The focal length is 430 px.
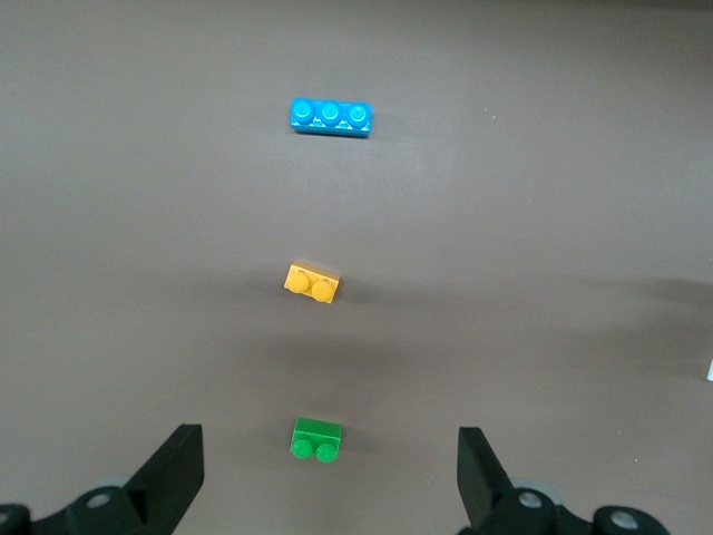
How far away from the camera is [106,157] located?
0.543m

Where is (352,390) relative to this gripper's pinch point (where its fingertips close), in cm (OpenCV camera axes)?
(0.0, 10.2, 43.4)

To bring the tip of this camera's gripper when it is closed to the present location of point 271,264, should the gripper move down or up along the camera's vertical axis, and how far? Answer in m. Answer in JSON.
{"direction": "up", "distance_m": 0.072}

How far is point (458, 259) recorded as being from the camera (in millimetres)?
575

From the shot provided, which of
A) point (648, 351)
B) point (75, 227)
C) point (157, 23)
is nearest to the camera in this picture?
point (157, 23)

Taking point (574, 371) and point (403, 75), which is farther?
point (574, 371)

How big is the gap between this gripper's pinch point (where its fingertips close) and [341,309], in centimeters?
41.7

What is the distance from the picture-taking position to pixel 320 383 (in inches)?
23.46

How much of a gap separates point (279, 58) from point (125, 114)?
205mm

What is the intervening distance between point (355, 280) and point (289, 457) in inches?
10.72

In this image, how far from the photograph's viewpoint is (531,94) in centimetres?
54.6

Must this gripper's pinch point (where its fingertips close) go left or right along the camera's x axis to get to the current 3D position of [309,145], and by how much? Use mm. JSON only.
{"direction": "left", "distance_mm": 54}

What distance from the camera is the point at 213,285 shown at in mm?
571

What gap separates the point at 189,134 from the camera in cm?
54.2

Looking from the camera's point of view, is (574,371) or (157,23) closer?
(157,23)

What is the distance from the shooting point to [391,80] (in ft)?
1.769

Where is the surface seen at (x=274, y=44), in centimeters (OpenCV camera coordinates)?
(-10.5, -28.1, 52.9)

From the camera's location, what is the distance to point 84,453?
0.601 m

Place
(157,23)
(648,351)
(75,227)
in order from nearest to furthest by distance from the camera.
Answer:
(157,23), (75,227), (648,351)

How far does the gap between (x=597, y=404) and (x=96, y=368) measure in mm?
702

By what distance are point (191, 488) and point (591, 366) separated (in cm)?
60.1

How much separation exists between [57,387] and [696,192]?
90.3 cm

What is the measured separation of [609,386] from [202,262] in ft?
1.936

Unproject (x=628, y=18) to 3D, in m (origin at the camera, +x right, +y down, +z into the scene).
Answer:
(0.336, -0.317, 0.535)

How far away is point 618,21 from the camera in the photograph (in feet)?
1.757

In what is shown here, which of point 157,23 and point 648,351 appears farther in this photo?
point 648,351

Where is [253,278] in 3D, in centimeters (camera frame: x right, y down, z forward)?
(-14.1, 0.8, 57.1)
